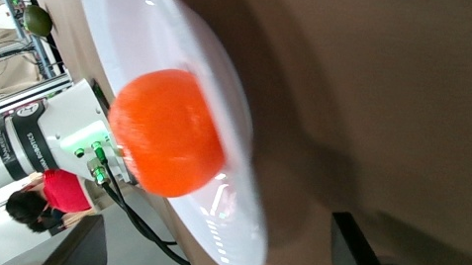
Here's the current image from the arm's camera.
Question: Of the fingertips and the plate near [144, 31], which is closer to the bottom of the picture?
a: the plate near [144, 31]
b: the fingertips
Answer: b: the fingertips

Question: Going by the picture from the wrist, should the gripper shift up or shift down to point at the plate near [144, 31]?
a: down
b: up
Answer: b: up

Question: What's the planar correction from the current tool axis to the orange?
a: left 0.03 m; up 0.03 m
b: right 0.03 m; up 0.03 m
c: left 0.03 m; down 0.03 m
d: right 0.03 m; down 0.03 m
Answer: a: left 0.03 m; up 0.03 m

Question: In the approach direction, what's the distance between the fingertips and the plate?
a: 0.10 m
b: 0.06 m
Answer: a: 0.10 m

